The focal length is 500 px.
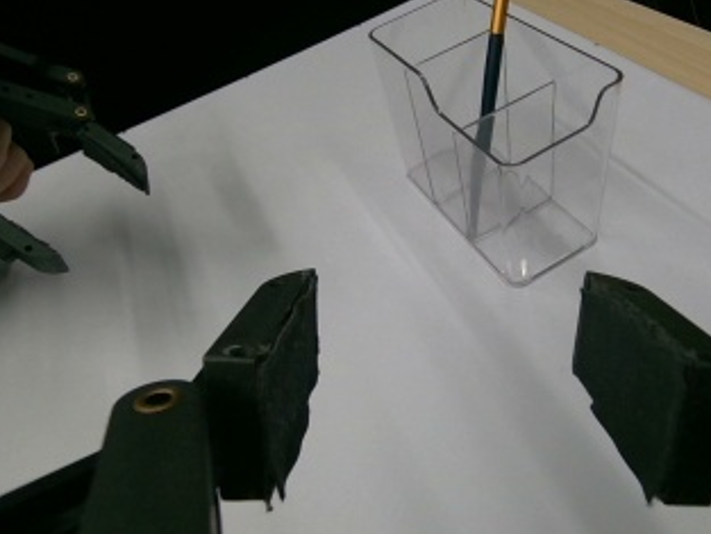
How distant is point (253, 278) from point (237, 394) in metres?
0.260

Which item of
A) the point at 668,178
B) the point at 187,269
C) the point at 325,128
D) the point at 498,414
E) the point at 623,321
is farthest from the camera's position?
the point at 325,128

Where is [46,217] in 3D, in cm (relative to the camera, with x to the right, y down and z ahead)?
(-25.2, -4.1, 42.8)

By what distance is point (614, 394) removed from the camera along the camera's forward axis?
0.082m

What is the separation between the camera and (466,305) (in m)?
0.267

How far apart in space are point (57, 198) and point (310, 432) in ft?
1.080

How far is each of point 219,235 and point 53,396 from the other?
0.457 feet

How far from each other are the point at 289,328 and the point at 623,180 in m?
0.281

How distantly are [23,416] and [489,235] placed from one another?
28.8 cm

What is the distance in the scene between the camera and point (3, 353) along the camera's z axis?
1.123 ft

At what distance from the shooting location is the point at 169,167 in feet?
1.407

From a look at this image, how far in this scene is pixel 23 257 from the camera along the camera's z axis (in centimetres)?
24.4

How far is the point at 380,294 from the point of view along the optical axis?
288 millimetres

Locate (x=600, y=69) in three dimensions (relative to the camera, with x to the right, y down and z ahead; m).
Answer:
(0.105, -0.085, 0.202)

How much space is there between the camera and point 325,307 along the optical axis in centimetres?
29.3

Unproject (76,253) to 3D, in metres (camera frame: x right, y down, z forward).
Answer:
(-0.209, -0.010, 0.390)

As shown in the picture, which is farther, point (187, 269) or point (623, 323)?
point (187, 269)

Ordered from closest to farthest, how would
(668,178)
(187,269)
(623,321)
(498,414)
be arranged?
(623,321), (498,414), (668,178), (187,269)

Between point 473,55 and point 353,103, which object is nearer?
point 473,55

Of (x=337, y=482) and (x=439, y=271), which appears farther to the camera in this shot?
(x=439, y=271)

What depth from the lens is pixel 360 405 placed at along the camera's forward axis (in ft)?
0.815

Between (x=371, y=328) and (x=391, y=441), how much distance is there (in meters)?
0.066

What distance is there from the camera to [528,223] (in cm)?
23.0
